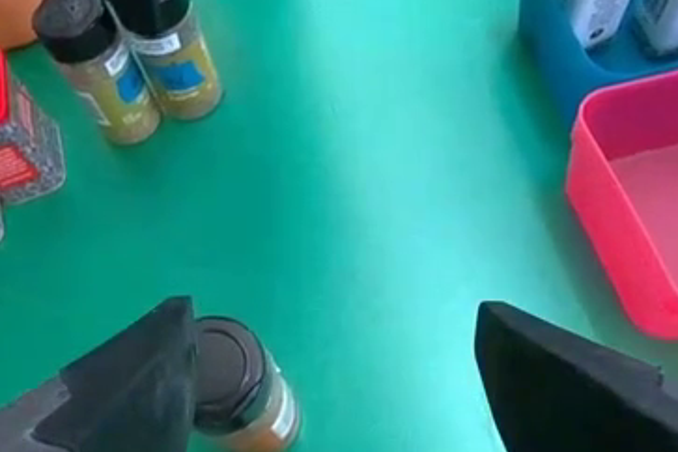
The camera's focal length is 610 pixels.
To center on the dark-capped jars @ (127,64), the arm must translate left.
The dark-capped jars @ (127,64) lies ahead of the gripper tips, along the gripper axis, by 295mm.
